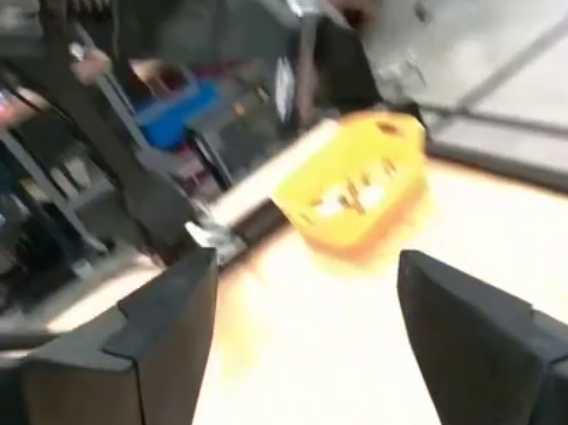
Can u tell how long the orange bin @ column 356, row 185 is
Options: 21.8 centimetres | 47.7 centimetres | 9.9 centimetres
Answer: 21.8 centimetres
